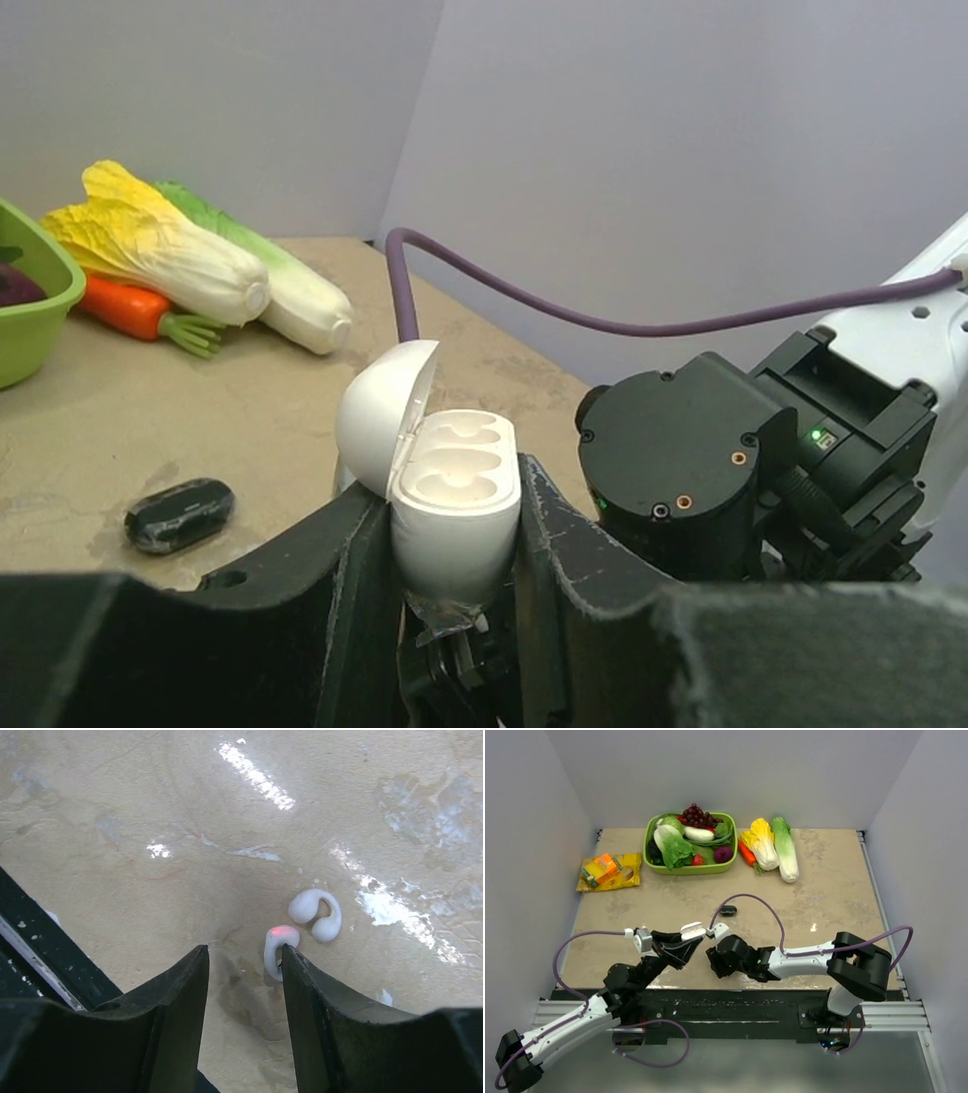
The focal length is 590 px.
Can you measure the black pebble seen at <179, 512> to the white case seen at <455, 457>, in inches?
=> 12.3
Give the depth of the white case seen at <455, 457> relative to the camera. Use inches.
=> 4.6
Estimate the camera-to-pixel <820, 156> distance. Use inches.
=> 25.9
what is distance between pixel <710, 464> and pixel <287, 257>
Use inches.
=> 21.8
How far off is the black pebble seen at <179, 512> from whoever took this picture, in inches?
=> 14.1
